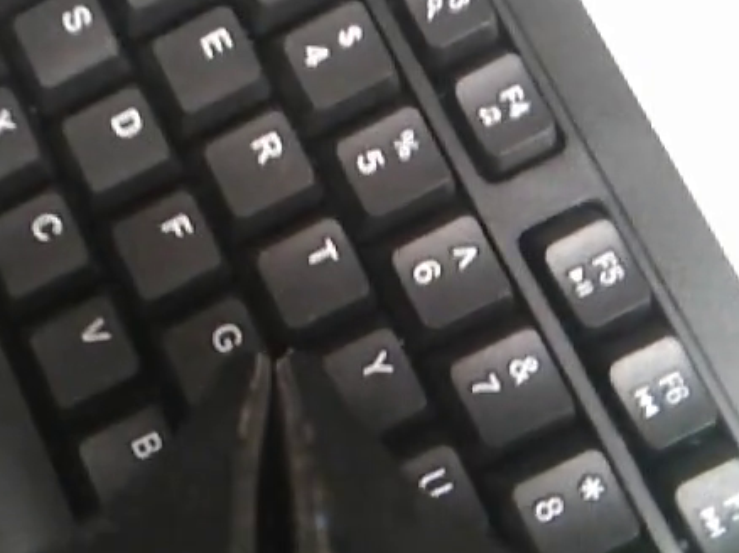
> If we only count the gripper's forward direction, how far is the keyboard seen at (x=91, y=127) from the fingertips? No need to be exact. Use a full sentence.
Along the tool axis, the keyboard sits beyond the tool tip by 0.03 metres.
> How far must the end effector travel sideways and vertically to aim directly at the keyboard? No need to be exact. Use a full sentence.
Depth aside, aligning with the keyboard needs a move of 0.03 metres left and 0.04 metres up.
